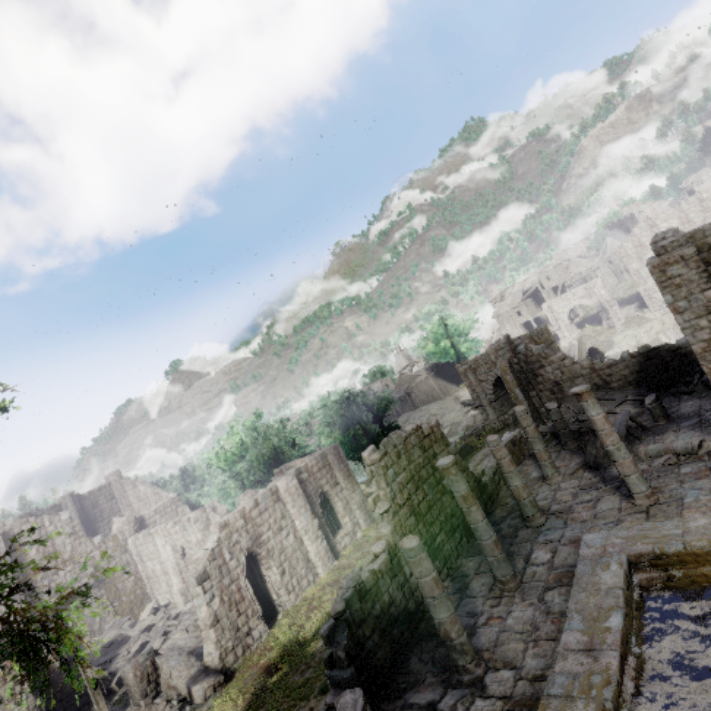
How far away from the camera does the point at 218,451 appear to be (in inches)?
1978

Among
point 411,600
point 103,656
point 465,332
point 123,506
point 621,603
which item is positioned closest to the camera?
point 621,603

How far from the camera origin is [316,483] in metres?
30.0

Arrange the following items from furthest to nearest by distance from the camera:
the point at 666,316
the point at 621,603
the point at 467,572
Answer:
the point at 666,316, the point at 467,572, the point at 621,603

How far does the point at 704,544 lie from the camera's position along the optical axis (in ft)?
38.9

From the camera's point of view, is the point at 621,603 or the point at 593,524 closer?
the point at 621,603

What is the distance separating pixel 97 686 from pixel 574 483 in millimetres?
18840

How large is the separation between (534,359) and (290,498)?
16.4 meters

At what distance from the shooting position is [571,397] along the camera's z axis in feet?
90.8

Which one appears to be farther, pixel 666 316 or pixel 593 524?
pixel 666 316

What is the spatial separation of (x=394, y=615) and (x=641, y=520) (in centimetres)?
770

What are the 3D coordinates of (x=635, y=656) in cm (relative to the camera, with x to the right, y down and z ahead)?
(574, 623, 1047)

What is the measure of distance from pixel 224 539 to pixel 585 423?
19.1 metres

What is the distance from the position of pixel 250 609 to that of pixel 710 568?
63.1 ft

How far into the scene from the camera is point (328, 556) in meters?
27.9

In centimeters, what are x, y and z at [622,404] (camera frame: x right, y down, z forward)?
(1325, 244, 2477)

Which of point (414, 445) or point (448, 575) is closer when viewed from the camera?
point (448, 575)

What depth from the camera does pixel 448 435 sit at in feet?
214

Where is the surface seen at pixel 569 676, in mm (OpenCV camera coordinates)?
(4229, 6422, 10020)

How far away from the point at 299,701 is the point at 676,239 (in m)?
20.1

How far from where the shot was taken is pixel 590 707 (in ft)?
29.9

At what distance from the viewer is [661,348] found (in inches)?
982

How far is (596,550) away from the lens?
13590 mm
